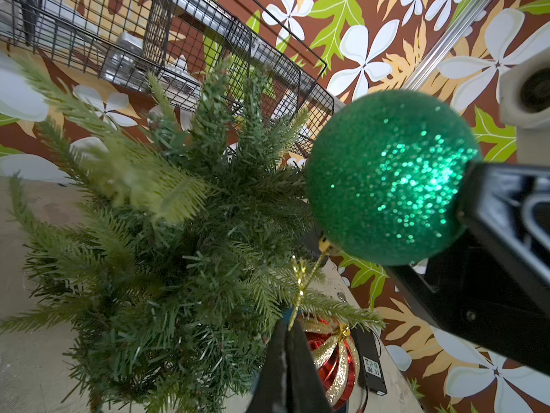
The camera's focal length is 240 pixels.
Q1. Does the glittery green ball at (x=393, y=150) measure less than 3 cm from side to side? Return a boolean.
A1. False

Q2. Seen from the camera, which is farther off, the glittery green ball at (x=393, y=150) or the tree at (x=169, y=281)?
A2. The tree

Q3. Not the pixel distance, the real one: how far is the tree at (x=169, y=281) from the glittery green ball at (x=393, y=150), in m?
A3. 0.198 m

